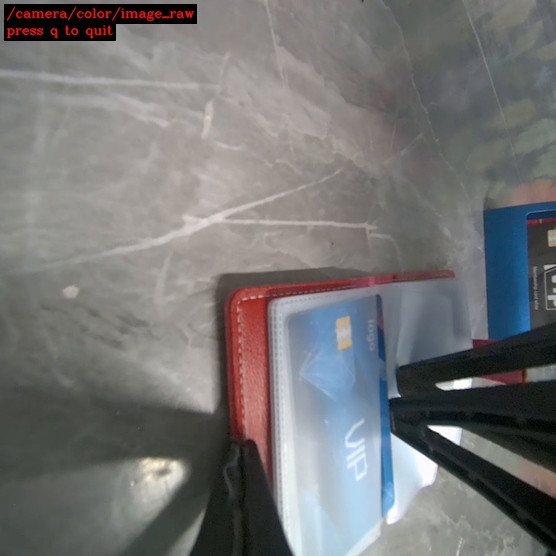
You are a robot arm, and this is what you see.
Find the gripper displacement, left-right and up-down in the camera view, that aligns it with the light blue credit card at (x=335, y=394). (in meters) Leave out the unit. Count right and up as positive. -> 0.030, 0.006
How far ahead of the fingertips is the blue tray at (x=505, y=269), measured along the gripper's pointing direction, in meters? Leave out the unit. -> 0.141
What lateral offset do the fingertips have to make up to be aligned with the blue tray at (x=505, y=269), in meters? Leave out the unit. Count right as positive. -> 0.186
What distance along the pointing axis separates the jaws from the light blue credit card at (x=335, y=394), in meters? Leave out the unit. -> 0.016
